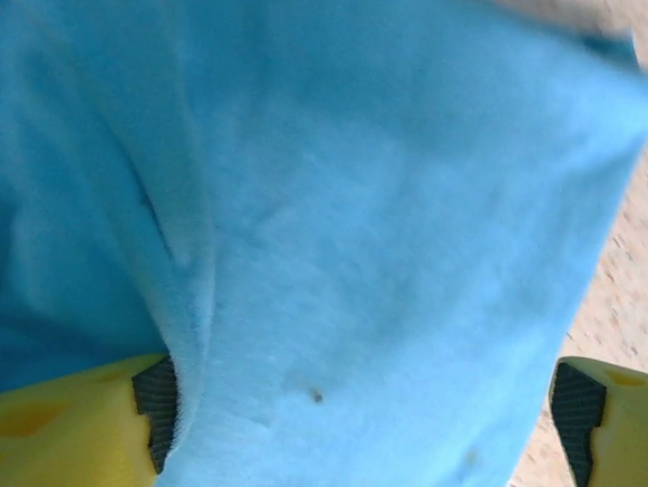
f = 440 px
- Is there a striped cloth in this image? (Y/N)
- N
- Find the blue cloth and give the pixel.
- column 368, row 197
